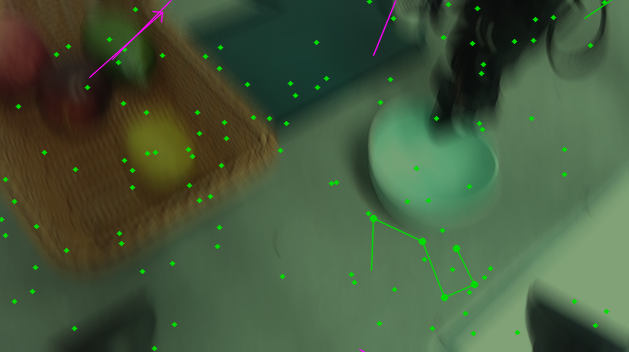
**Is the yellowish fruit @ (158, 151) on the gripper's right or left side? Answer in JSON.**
{"value": "left"}

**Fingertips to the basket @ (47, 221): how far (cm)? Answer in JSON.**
{"value_cm": 32.9}

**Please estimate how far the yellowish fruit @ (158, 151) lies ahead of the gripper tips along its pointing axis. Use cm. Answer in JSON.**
{"value_cm": 29.1}

